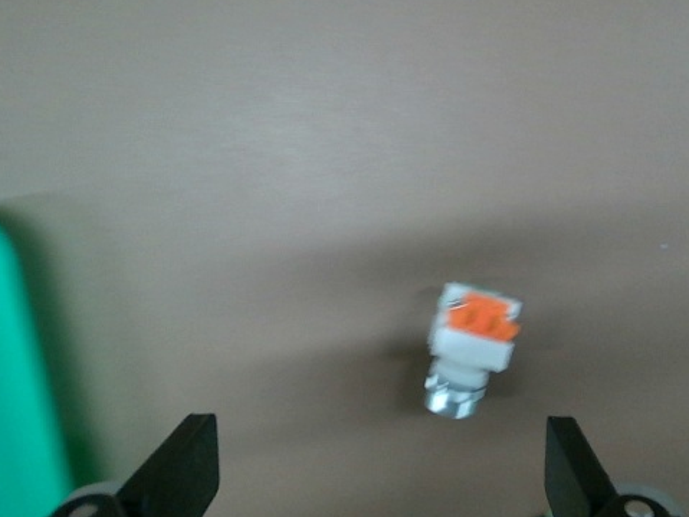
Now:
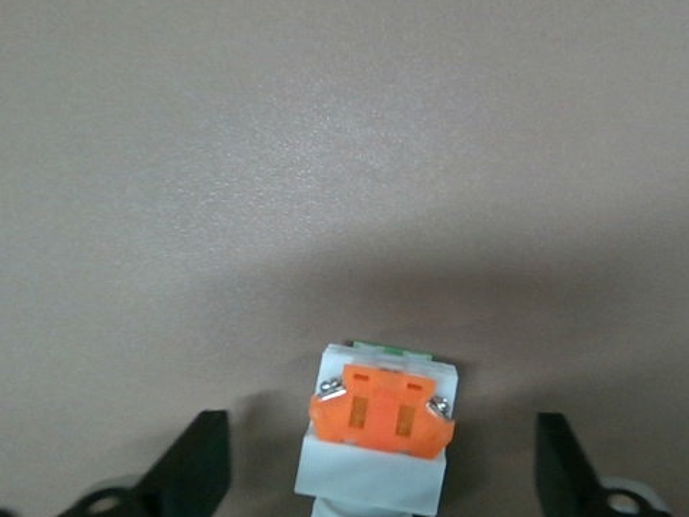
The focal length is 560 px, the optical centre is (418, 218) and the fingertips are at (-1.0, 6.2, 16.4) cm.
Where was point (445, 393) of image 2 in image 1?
[513, 311]
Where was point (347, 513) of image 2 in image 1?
[461, 366]
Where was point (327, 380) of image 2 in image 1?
[453, 300]
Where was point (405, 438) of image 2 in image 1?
[492, 331]
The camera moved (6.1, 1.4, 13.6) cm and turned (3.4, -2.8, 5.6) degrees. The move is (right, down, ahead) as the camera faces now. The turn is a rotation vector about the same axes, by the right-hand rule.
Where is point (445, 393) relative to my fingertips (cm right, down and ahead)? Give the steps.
Same point in image 1: (513, 311)
Lens distortion: small
Corrected for the turn = (513, 311) rotated by (-3.4, 2.8, -5.6) degrees = (553, 335)
Parallax in x = 553 - 445 = 108 px
Pixels from centre = 553 - 418 = 135 px
Depth = (focal length * move right - pixels from centre * move ahead) / parallax = (560 * 6.1 - 135 * 13.6) / 108 = (3416 - 1836) / 108 = 1580 / 108 = 14.6 cm
Right of the camera = (x - centre x) * depth / focal length = (445 - 418) * 14.6 / 560 = 0.7 cm
Down from the camera = (y - centre y) * depth / focal length = (393 - 218) * 14.6 / 560 = 4.6 cm
From the fingertips = (right, down, depth) - fingertips = (0.7, 4.6, 14.6) - (-1.0, 6.2, 16.4) = (1.7, -1.6, -1.8) cm
Between the fingers? maybe
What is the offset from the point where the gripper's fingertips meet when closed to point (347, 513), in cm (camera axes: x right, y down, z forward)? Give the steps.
Same point in image 1: (461, 366)
Lens distortion: small
Corrected for the turn = (461, 366) rotated by (-3.4, 2.8, -5.6) degrees = (506, 397)
Parallax in x = 506 - 347 = 159 px
Pixels from centre = 506 - 418 = 88 px
Depth = (focal length * move right - pixels from centre * move ahead) / parallax = (560 * 6.1 - 88 * 13.6) / 159 = (3416 - 1196.8) / 159 = 2219.2 / 159 = 14.0 cm
Right of the camera = (x - centre x) * depth / focal length = (347 - 418) * 14.0 / 560 = -1.8 cm
Down from the camera = (y - centre y) * depth / focal length = (513 - 218) * 14.0 / 560 = 7.4 cm
From the fingertips = (right, down, depth) - fingertips = (-1.8, 7.4, 14.0) - (-1.0, 6.2, 16.4) = (-0.8, 1.2, -2.4) cm
Between the fingers? maybe
